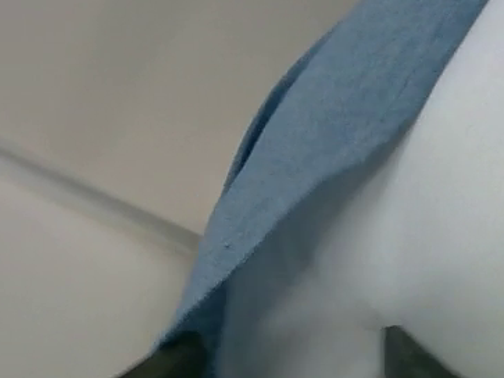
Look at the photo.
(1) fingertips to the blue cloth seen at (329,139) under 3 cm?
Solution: no
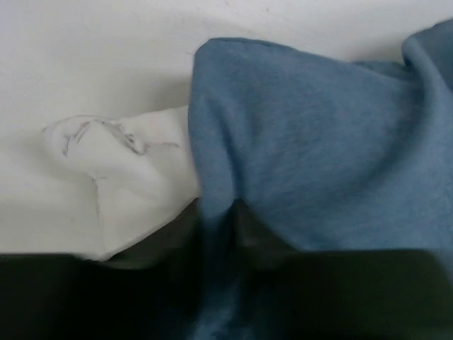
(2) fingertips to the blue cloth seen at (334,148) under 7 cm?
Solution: no
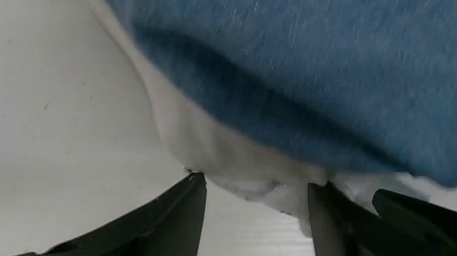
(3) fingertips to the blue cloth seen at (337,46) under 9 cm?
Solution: yes
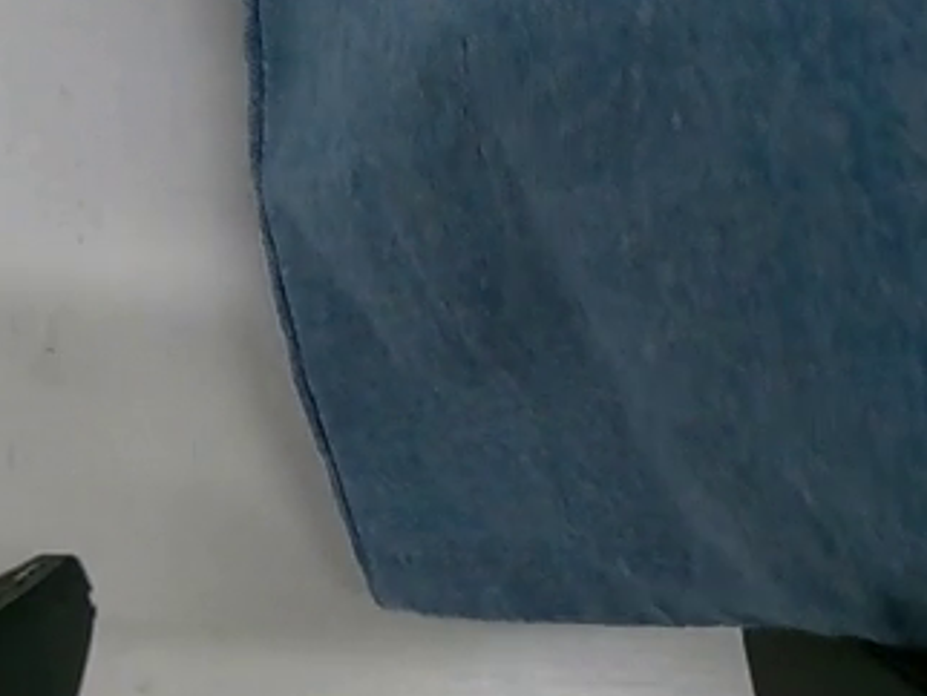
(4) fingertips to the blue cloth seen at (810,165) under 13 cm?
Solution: yes
